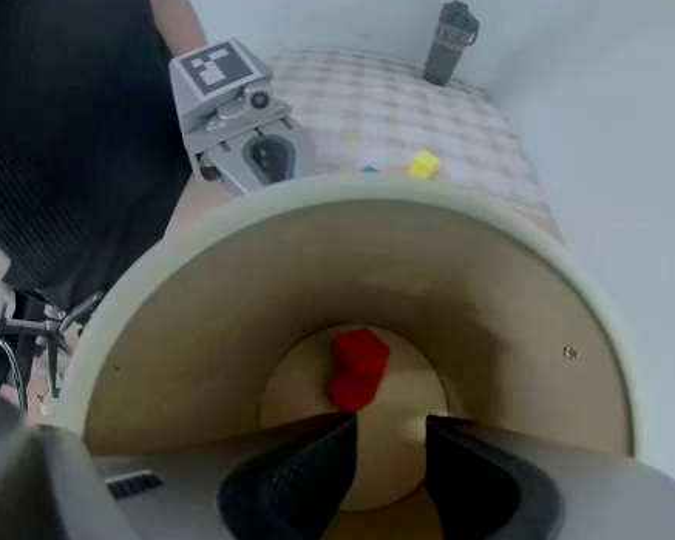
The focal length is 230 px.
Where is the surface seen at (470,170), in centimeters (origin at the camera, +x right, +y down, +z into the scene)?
(21.8, -17.9, 34.6)

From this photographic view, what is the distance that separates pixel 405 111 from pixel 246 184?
38.2cm

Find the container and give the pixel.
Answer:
(553, 295)

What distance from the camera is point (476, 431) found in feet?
0.196

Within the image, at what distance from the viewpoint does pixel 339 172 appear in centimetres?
32.6

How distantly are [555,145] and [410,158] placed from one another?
12.10 inches

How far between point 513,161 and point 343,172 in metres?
0.353

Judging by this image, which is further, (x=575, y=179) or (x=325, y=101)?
(x=325, y=101)

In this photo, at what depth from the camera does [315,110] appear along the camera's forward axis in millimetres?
399

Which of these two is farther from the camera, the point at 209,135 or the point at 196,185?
the point at 196,185

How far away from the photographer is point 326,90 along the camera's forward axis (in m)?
0.436

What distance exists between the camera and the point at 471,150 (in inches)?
14.62

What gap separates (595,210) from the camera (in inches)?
9.00

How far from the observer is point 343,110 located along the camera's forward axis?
402 millimetres

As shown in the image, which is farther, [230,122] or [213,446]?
[230,122]

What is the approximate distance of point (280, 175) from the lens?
0.210 meters

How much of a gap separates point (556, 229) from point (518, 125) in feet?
0.984

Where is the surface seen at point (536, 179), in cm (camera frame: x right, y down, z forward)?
(38.9, -20.0, 35.4)
